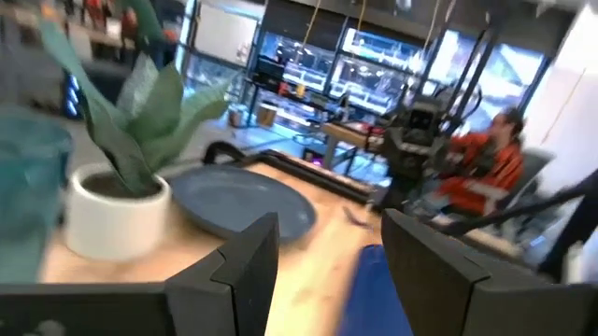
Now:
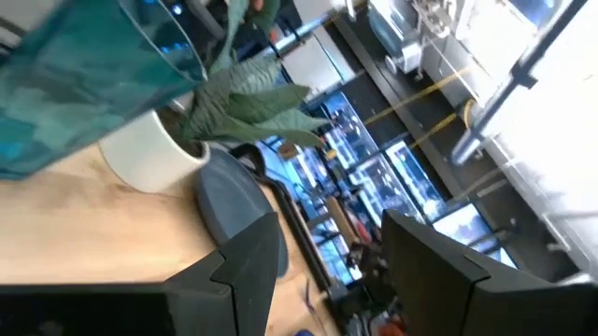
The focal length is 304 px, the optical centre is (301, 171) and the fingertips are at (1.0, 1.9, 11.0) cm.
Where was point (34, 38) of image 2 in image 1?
out of view
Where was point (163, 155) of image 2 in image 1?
[126, 217]
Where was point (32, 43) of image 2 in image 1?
out of view
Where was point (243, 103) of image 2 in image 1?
[143, 123]
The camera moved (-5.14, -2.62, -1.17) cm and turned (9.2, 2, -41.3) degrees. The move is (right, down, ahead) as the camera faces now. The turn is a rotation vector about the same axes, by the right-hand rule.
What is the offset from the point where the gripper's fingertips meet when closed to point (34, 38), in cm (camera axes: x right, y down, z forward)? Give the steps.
In image 1: out of view, so can't triangulate
Depth ≈ 16.0 cm
Right of the camera ≈ -14.3 cm
Down from the camera ≈ -7.1 cm
Offset = (right, down, depth) − fingertips = (-14.3, -7.1, 16.0) − (1.0, 1.9, 11.0) = (-15.3, -9.0, 5.0) cm
Would closing now pinch that exact spot? no
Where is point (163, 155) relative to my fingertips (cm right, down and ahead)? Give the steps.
In image 1: (126, 217)
Lens distortion: small
Without the rotation = (126, 217) rotated by (-9.2, -2, 41.3) degrees = (108, 129)
Disparity in x = 108 − 163 = -55 px
Pixels from centre = 108 − 301 = -193 px
Depth = (focal length × move right − pixels from centre × move ahead) ÷ disparity = (304 × (-5.14) − (-193) × (-1.17)) ÷ (-55) = (-1562.56 − 225.81) ÷ (-55) = -1788.37 ÷ (-55) = 32.5 cm
Right of the camera = (x − centre x) × depth ÷ focal length = (163 − 301) × 32.5 ÷ 304 = -14.8 cm
Down from the camera = (y − centre y) × depth ÷ focal length = (155 − 171) × 32.5 ÷ 304 = -1.7 cm
Offset = (right, down, depth) − fingertips = (-14.8, -1.7, 32.5) − (1.0, 1.9, 11.0) = (-15.8, -3.6, 21.5) cm
Would closing now pinch that exact spot? no
